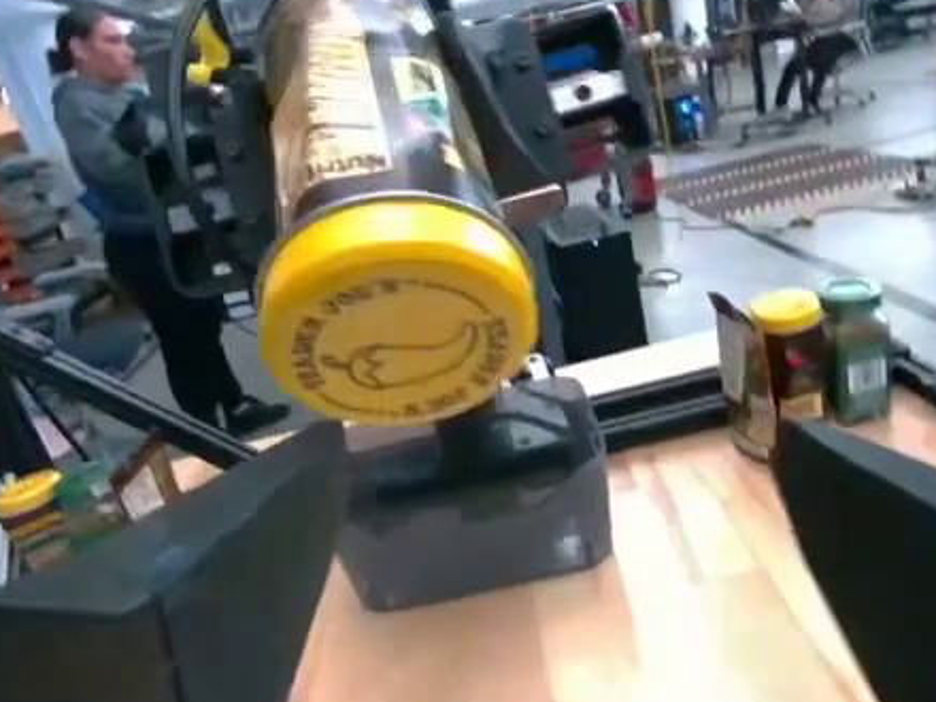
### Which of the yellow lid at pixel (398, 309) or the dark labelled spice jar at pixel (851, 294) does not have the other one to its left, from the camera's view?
the yellow lid

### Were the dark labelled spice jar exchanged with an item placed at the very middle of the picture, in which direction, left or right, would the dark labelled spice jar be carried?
left

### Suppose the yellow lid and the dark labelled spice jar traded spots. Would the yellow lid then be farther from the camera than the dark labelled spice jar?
yes

